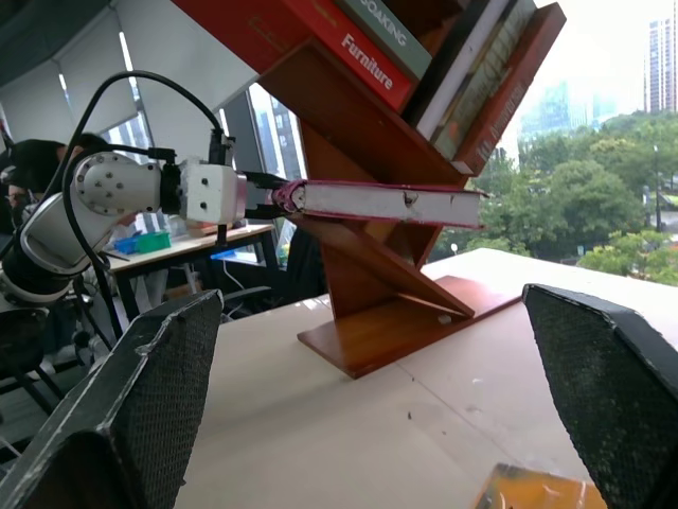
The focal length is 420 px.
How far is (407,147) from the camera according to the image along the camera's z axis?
1.615ft

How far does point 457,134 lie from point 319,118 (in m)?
0.169

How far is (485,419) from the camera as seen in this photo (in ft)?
1.204

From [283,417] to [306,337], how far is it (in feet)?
0.565

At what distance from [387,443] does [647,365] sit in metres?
0.333

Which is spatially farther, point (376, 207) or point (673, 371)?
point (376, 207)

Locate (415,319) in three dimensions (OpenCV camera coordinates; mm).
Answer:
(114, 90, 578)

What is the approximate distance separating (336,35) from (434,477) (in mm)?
396

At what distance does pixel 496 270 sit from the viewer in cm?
75.3

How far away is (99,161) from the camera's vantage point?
14.47 inches

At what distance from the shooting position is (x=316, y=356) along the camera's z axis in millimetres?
544

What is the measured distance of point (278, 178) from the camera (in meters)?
0.422

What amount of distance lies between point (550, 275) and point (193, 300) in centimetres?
71.2

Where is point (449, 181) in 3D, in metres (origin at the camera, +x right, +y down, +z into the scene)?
(0.148, -0.093, 0.531)

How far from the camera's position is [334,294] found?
2.052 feet

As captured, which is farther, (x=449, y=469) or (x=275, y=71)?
(x=275, y=71)

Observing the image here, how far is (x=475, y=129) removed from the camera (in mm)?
504

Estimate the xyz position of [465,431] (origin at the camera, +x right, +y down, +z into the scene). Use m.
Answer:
(0.114, 0.152, 0.358)

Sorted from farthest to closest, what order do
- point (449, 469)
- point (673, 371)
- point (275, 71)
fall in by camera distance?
1. point (275, 71)
2. point (449, 469)
3. point (673, 371)

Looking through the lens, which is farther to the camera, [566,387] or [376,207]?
[376,207]

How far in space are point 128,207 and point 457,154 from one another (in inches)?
14.53

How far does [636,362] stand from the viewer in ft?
0.210

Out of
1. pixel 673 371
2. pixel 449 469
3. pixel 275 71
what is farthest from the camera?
pixel 275 71
